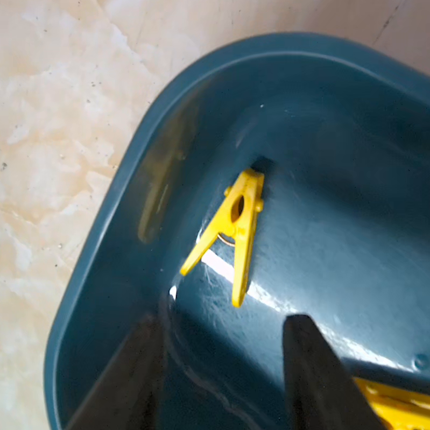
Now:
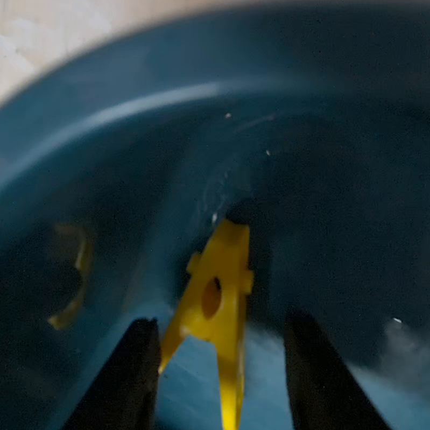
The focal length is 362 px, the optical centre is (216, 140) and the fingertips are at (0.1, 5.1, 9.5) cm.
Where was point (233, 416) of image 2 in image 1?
[239, 286]
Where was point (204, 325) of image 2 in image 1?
[231, 226]
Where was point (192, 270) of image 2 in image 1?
[227, 193]
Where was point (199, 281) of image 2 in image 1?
[231, 198]
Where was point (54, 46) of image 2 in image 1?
[164, 61]
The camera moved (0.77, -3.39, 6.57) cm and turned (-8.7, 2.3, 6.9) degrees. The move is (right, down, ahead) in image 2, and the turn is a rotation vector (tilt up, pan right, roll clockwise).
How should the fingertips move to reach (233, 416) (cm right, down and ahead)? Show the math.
Same point in image 1: (239, 286)
Lens distortion: small
With the camera's turn undone = (239, 286) rotated by (8.7, -2.3, -6.9) degrees = (237, 222)
Disparity in y = 222 - 416 = -194 px
Pixels from centre = 222 - 140 = 82 px
Depth = (focal length * move down - pixels from centre * move ahead) / disparity = (362 * (-3.39) - 82 * 6.57) / (-194) = (-1227.18 - 538.74) / (-194) = -1765.92 / (-194) = 9.1 cm
Right of the camera ≈ 0.4 cm
Down from the camera ≈ 6.5 cm
From the fingertips = (right, down, depth) - fingertips = (0.4, 6.5, 9.1) - (0.1, 5.1, 9.5) = (0.3, 1.4, -0.4) cm
If I closed now, would that point be between the fingertips? maybe
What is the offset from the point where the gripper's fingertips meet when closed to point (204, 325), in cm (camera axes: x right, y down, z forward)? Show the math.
Same point in image 1: (231, 226)
Lens distortion: small
With the camera's turn undone = (231, 226) rotated by (8.7, -2.3, -6.9) degrees = (223, 168)
Disparity in y = 168 - 325 = -157 px
Pixels from centre = 168 - 140 = 28 px
Depth = (focal length * move down - pixels from centre * move ahead) / disparity = (362 * (-3.39) - 28 * 6.57) / (-157) = (-1227.18 - 183.96) / (-157) = -1411.14 / (-157) = 9.0 cm
Right of the camera ≈ -0.3 cm
Down from the camera ≈ 4.3 cm
From the fingertips = (right, down, depth) - fingertips = (-0.3, 4.3, 9.0) - (0.1, 5.1, 9.5) = (-0.4, -0.8, -0.5) cm
If I closed now, would that point be between the fingertips? yes
